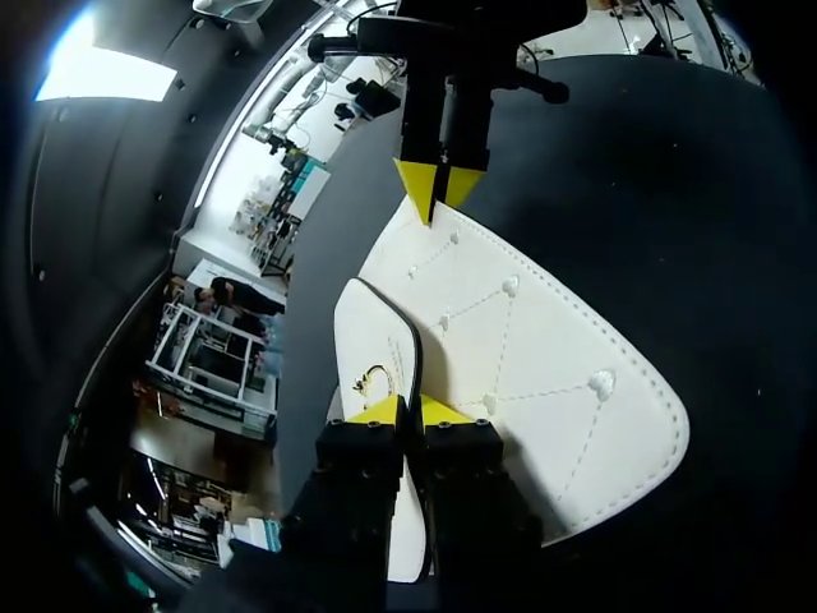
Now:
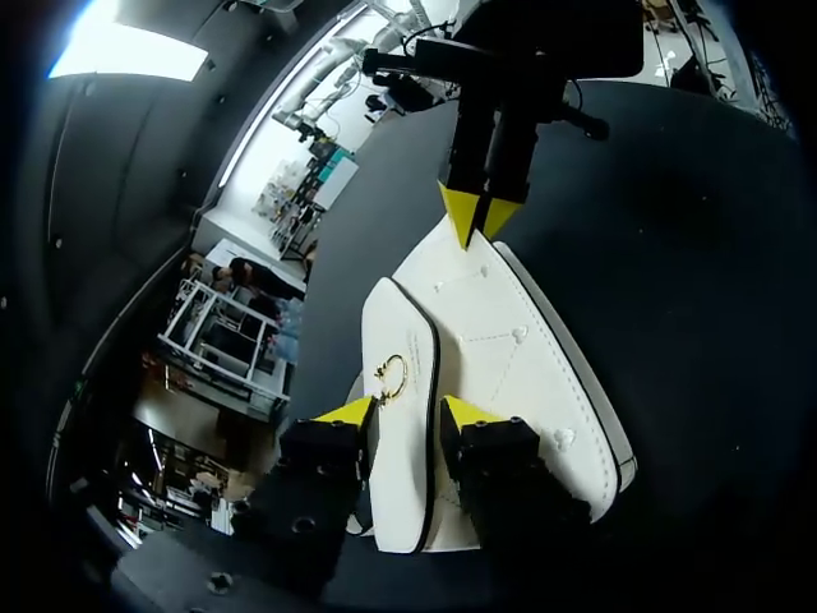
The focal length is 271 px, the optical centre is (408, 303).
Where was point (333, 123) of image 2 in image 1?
[303, 133]
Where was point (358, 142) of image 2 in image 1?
[329, 151]
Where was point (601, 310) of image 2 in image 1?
[582, 270]
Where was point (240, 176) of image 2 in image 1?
[215, 195]
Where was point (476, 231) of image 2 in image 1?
[438, 203]
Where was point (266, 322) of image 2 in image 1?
[252, 340]
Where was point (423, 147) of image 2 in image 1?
[390, 145]
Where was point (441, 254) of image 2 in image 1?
[405, 234]
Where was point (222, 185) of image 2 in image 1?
[198, 205]
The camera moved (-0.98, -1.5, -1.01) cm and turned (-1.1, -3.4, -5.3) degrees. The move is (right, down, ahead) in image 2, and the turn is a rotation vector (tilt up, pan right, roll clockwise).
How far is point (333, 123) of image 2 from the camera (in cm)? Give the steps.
In image 1: (303, 133)
Lens distortion: too large to triangulate
Estimated depth: about 428.4 cm
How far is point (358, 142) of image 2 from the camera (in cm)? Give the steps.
In image 1: (329, 151)
Lens distortion: too large to triangulate
Estimated depth: about 449.7 cm
